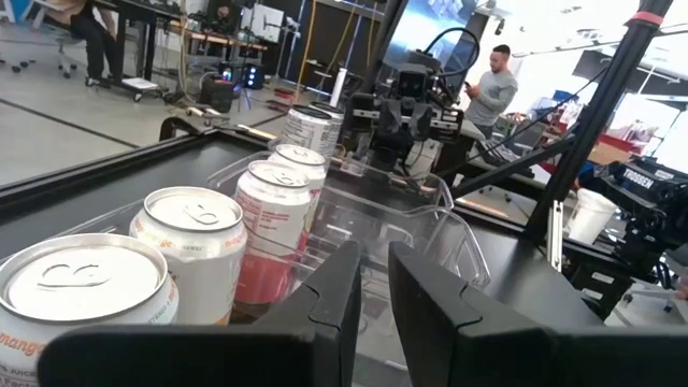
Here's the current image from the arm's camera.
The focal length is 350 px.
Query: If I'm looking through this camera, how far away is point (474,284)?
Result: 29.0cm
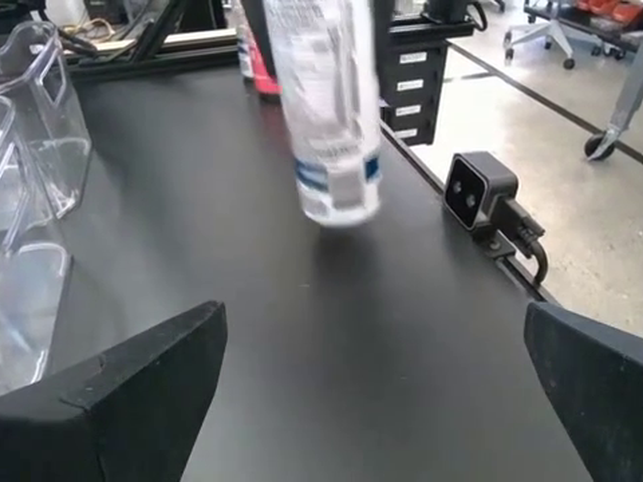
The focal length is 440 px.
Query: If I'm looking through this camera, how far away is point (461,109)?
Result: 237.4cm
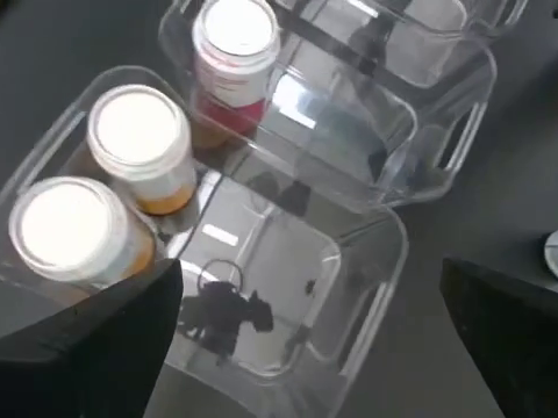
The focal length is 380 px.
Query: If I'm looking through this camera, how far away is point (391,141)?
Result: 41.9cm
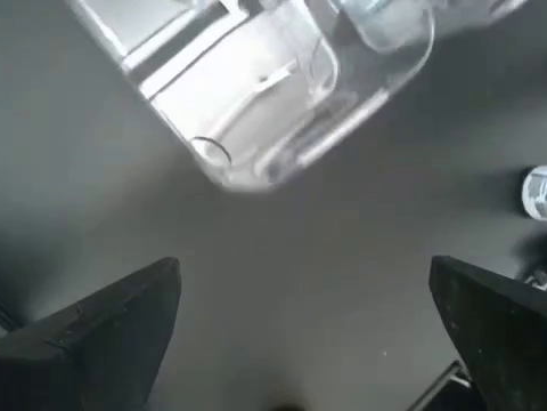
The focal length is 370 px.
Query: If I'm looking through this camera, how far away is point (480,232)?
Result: 38.9cm
